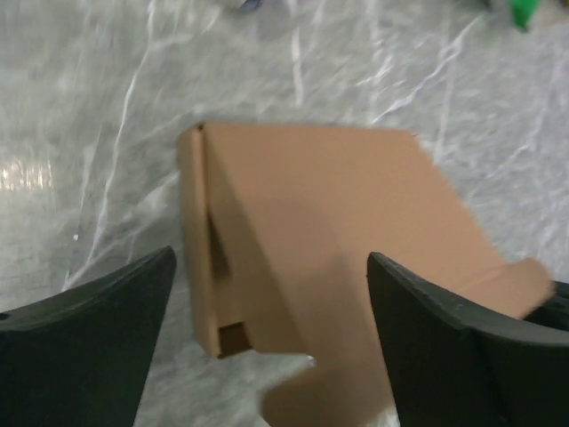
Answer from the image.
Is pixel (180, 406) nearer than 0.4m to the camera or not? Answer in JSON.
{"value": true}
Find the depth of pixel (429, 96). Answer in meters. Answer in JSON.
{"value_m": 0.363}
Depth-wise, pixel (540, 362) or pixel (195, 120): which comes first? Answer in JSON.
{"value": "pixel (540, 362)"}
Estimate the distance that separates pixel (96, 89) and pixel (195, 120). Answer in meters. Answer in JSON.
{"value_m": 0.058}
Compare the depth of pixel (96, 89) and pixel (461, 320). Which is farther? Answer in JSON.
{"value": "pixel (96, 89)"}
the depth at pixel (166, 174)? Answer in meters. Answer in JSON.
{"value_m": 0.216}
